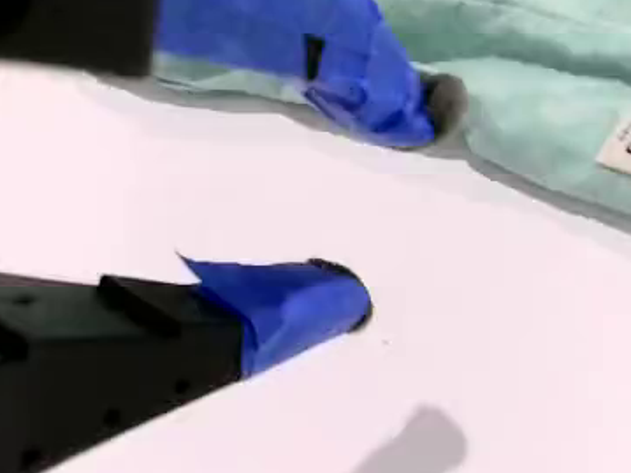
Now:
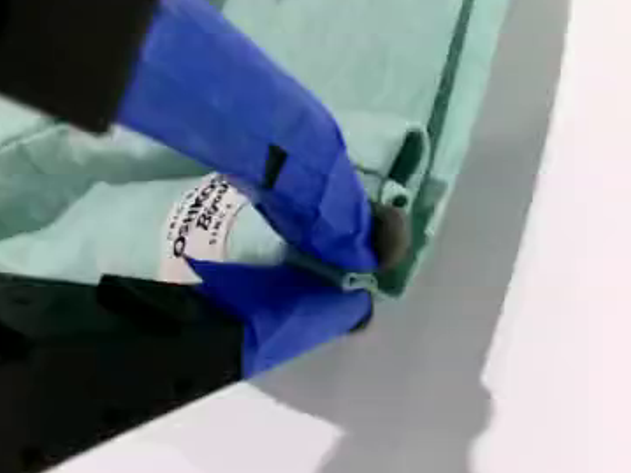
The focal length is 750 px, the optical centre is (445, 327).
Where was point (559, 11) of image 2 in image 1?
out of view
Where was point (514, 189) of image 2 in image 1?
out of view
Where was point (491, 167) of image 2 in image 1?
out of view
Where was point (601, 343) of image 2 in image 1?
out of view
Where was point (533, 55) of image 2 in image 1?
out of view
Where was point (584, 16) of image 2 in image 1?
out of view
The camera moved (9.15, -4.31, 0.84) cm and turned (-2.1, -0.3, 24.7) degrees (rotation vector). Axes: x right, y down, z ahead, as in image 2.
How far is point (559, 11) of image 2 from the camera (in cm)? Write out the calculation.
Match in image 1: out of view, so can't triangulate
Estimated depth ≈ 15.8 cm
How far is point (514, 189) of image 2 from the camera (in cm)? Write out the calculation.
Match in image 1: out of view, so can't triangulate
Estimated depth ≈ 15.1 cm
